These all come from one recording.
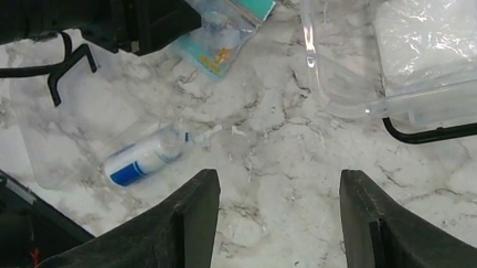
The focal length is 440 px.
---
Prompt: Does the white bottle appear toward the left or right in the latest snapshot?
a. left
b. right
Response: a. left

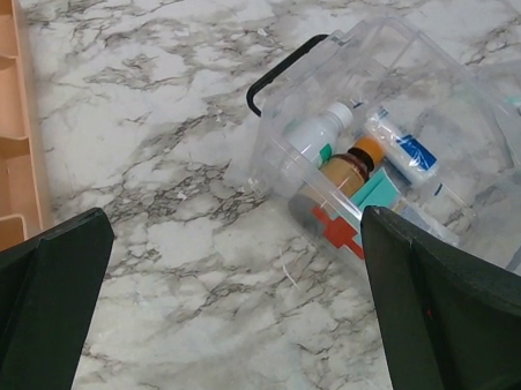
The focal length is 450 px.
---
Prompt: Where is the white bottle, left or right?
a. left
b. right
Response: b. right

